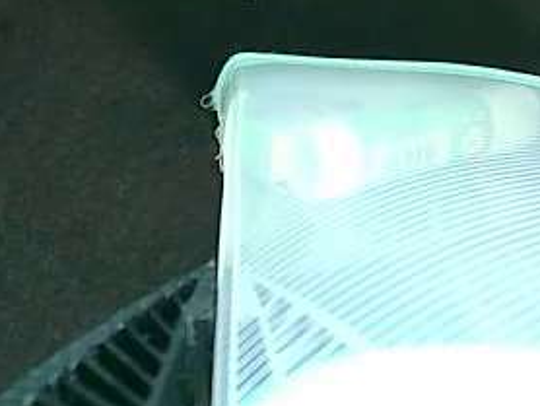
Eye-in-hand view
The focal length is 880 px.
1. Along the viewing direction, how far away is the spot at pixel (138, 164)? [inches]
8.2 in
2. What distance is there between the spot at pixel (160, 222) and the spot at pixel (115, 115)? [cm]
2.8 cm
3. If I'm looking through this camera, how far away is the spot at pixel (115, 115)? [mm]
204 mm
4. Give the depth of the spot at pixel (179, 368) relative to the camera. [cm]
12.0 cm
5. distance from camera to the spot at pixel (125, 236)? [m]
0.213 m
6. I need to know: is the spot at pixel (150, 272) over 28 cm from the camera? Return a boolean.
false
